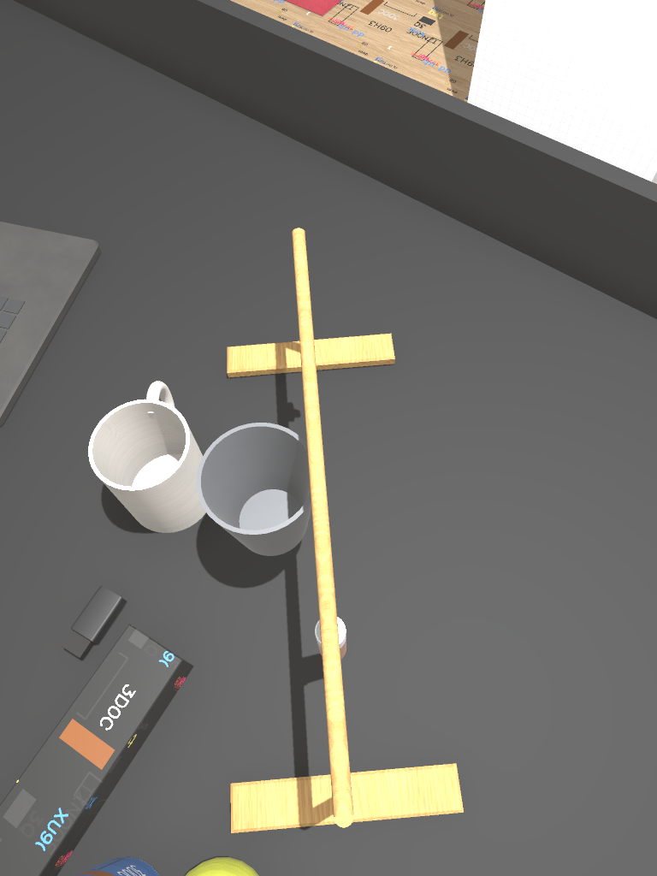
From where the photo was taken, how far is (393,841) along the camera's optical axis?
438mm

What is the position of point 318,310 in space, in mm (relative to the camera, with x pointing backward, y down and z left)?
(-645, -129, 10)

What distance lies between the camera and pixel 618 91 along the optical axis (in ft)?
4.427

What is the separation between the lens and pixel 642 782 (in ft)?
1.475

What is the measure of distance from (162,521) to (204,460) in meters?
0.116

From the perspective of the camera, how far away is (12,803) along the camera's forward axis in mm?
423

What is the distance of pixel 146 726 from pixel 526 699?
280 millimetres

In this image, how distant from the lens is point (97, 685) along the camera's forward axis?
0.455 meters

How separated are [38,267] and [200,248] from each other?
0.557 feet

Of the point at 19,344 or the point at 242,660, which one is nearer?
the point at 242,660

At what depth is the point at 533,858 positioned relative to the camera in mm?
431

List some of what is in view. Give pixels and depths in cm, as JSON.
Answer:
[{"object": "mug", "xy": [147, 457], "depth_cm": 56.2}, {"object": "cup", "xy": [257, 486], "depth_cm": 50.2}]

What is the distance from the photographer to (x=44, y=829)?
1.365ft

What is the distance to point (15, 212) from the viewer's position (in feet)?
2.365

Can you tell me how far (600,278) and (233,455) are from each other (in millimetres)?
420

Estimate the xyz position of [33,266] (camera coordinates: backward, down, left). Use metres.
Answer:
(-0.668, -0.180, 0.310)

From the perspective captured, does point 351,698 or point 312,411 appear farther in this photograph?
point 351,698

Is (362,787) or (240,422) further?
(240,422)
